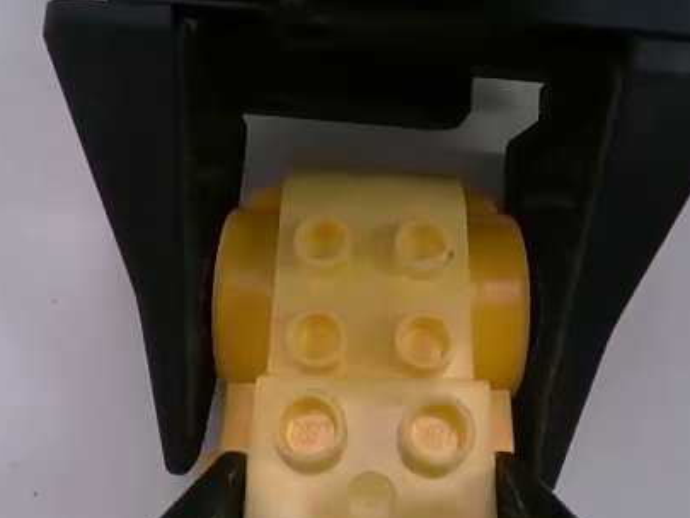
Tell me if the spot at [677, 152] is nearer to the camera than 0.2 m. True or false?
true
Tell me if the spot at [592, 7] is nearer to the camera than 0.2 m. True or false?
true
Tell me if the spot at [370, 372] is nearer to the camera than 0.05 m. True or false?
false
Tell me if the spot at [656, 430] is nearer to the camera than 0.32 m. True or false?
true
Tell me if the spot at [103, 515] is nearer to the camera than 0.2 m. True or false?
true
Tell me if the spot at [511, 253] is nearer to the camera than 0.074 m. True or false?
false
